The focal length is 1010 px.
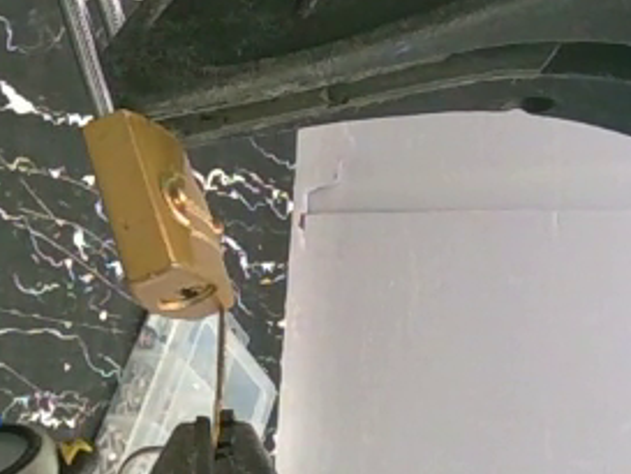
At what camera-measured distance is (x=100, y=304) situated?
0.662m

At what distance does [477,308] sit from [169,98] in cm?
70.3

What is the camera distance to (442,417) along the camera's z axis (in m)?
0.841

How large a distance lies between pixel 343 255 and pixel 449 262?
0.100 m

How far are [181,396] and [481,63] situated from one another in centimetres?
54.3

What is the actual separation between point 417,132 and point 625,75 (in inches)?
28.20

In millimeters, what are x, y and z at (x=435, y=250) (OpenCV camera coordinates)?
(100, 13, 872)

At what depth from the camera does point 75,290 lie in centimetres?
63.9

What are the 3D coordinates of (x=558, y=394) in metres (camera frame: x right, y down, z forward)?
(0.189, 0.125, 0.803)

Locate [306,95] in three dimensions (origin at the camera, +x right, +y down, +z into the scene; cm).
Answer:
(-0.2, -2.4, 17.7)

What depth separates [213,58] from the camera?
0.549 ft

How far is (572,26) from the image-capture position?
17.1cm

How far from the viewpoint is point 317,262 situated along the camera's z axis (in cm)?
92.3

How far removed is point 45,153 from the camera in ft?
2.032

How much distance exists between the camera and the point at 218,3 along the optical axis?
170mm

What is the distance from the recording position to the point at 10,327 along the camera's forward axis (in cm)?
58.6

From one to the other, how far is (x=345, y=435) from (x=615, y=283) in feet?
0.853
